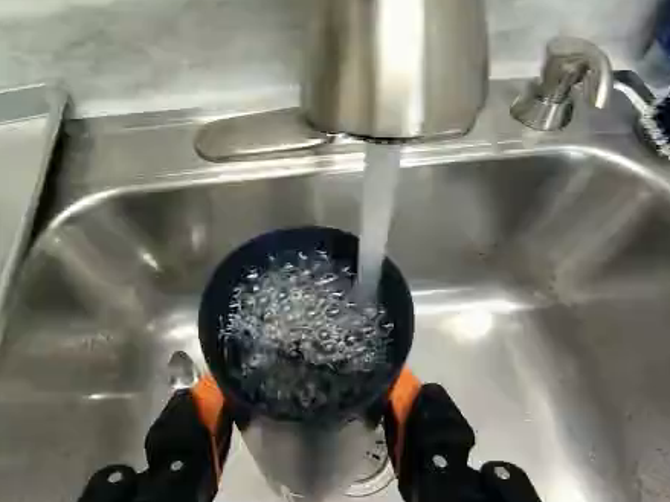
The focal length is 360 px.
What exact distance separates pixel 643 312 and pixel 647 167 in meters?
0.13

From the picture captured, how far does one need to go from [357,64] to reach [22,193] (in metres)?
0.34

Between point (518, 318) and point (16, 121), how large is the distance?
1.952 feet

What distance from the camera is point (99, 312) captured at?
32.7cm

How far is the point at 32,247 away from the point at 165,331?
0.18m

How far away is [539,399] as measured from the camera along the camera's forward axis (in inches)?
16.06

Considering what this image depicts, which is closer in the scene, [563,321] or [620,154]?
[620,154]

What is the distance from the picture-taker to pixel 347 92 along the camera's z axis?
98 mm

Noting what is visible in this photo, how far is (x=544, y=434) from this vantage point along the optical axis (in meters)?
0.39

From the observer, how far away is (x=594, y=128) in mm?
368

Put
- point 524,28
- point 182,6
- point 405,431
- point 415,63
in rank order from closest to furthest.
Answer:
point 415,63 → point 405,431 → point 182,6 → point 524,28

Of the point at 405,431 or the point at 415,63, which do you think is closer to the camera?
the point at 415,63

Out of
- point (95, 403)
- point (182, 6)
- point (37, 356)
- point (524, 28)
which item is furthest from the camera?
point (524, 28)

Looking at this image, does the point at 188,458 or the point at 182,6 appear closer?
the point at 188,458

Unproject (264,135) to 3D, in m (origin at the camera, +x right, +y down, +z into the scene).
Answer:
(-0.067, -0.106, 0.355)

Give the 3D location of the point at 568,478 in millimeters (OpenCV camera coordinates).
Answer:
(241, 235, 362)

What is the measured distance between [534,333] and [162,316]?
1.471 feet

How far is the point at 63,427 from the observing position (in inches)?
10.44

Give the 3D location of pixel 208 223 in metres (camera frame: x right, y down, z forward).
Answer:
(-0.126, -0.026, 0.357)

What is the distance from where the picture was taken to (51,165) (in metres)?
0.33

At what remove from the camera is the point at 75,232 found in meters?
0.31

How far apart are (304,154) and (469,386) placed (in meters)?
0.32

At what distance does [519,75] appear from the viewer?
1.375ft
